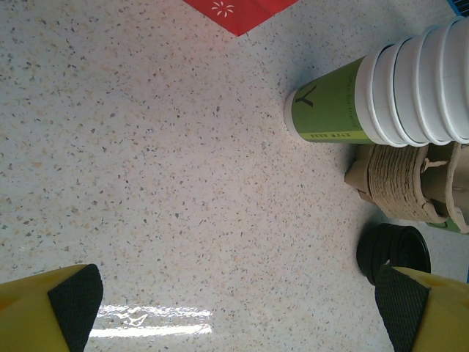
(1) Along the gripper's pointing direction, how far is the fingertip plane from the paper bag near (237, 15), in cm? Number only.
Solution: 21.9
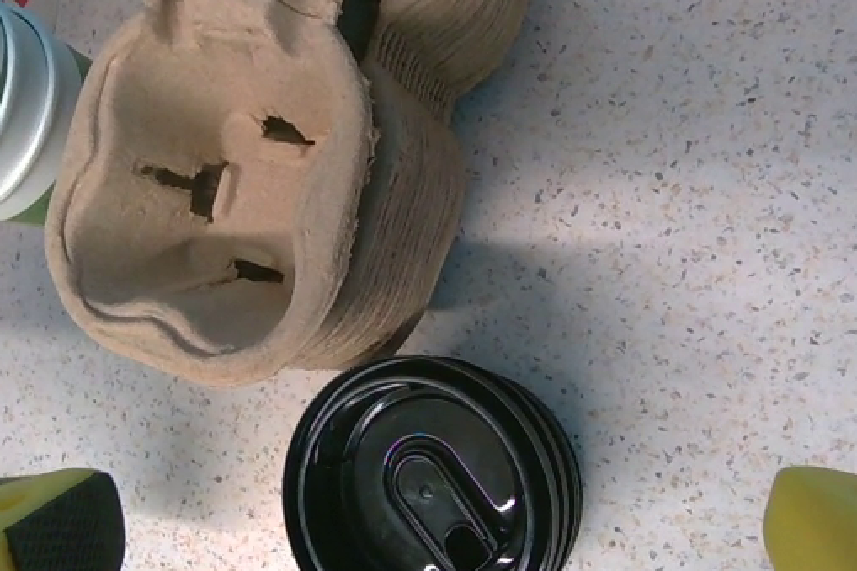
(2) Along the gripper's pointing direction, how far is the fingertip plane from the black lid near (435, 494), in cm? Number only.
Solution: 8.9
